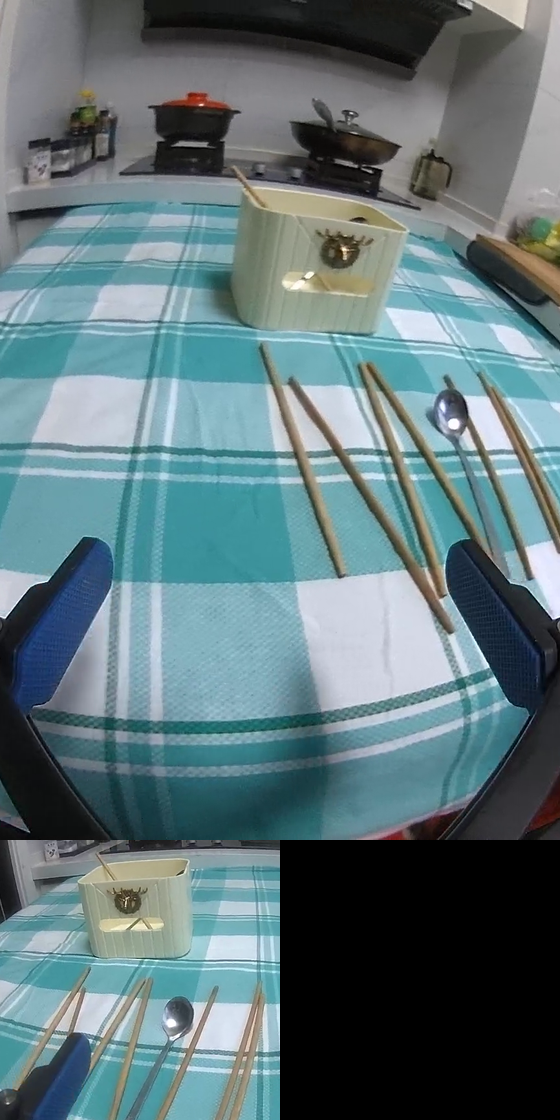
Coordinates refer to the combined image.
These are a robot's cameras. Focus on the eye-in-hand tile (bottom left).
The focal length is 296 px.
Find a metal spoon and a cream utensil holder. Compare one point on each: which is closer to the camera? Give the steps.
Metal spoon: at (178, 1018), depth ≈ 30.3 cm
Cream utensil holder: at (141, 911), depth ≈ 40.5 cm
Compare the depths: 30.3 < 40.5
Closer: metal spoon
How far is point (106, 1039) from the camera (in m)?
0.292
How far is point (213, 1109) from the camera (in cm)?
22.0
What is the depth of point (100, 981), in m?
0.394
